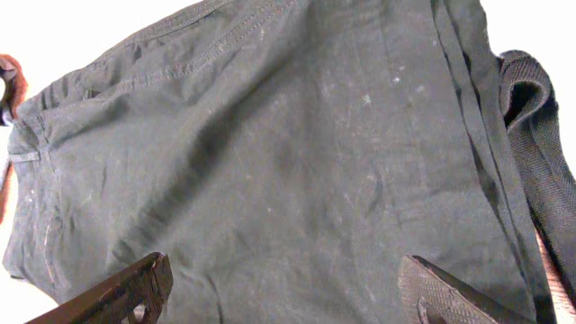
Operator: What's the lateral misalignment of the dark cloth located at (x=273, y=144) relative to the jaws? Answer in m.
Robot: 0.010 metres left
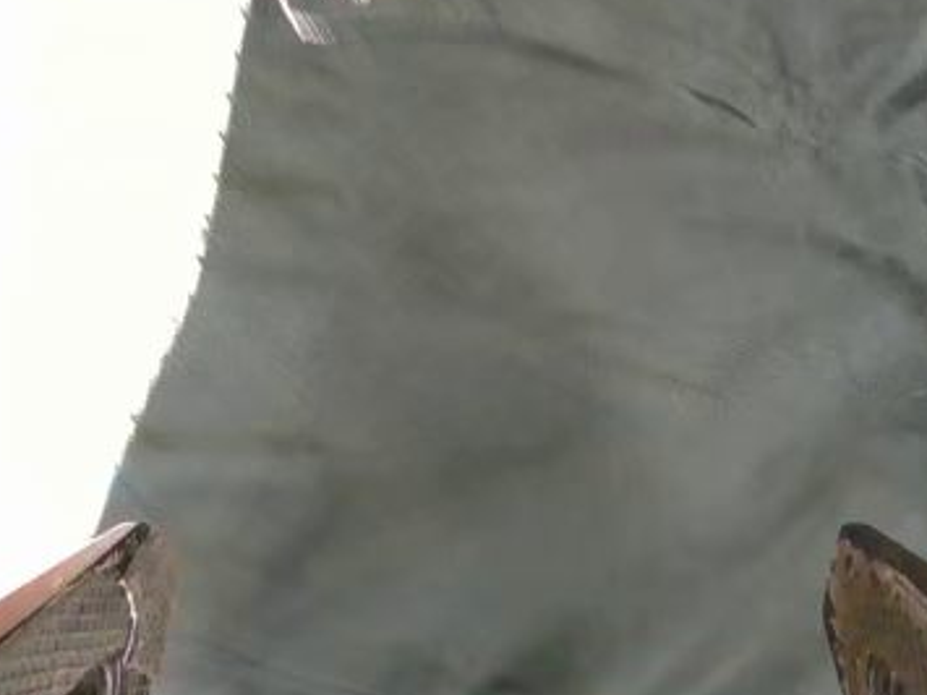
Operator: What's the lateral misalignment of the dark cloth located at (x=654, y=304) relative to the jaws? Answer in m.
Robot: 0.052 metres right
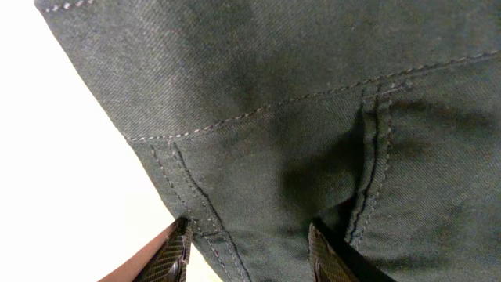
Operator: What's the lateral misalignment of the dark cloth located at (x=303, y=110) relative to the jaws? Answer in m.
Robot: 0.017 metres right
